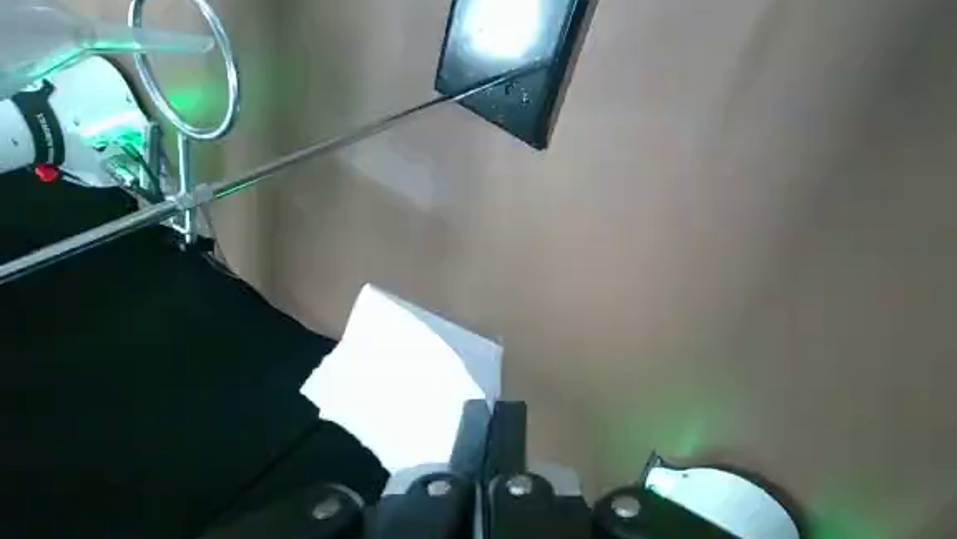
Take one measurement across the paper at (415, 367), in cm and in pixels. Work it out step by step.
Physical size ≈ 3.9 cm
Endpoints: (367, 447), (444, 320)
Apparent size = √((444 - 367)² + (447 - 320)²) = 149 px
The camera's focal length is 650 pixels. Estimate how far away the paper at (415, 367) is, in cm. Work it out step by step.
Distance from the camera = focal length · physical size / apparent size = 650 · 3.9 / 149 = 17.0 cm
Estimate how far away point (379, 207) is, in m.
0.78
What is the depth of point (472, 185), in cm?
69.0
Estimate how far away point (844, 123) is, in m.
0.47
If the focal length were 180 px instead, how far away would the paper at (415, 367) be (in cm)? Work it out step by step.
Distance from the camera = focal length · physical size / apparent size = 180 · 3.9 / 149 = 4.7 cm
